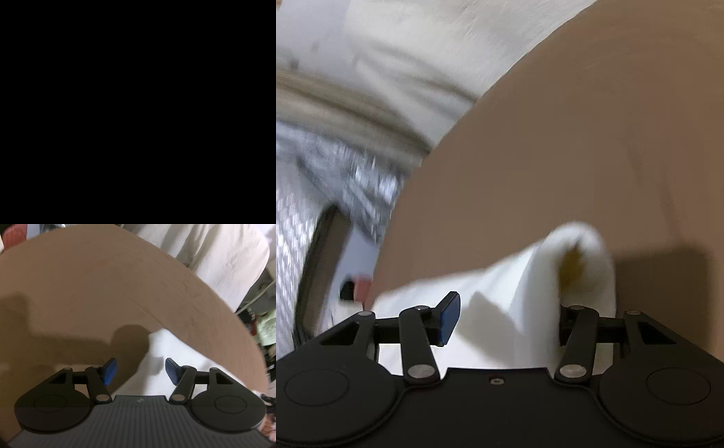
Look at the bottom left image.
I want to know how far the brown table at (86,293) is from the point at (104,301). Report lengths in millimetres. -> ~44 millimetres
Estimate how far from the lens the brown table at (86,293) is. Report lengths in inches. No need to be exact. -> ~10 inches
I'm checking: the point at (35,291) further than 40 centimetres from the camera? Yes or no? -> no
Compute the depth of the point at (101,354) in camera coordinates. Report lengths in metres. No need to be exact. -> ~0.21 metres
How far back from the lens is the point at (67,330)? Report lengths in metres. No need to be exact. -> ~0.20 metres
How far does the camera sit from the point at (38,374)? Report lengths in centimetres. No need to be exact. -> ~14 centimetres
